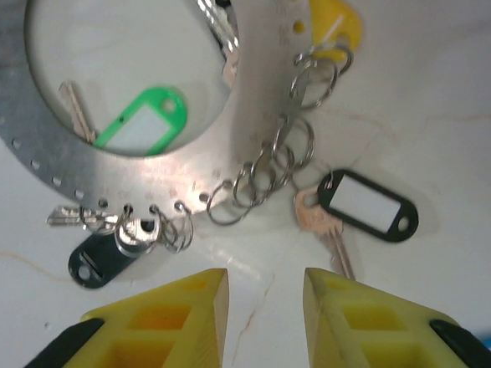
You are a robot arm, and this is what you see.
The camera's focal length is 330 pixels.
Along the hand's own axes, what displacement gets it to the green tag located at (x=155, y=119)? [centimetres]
left: 4.7 centimeters, up: 2.8 centimeters, forward: 6.3 centimeters
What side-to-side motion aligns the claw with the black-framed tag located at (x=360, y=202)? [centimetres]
right: 4.2 centimeters
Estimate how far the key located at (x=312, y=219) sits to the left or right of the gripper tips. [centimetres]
right: 2.1 centimeters
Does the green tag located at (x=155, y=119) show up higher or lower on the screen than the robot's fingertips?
higher
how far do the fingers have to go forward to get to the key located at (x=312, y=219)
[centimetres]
5.2 centimeters
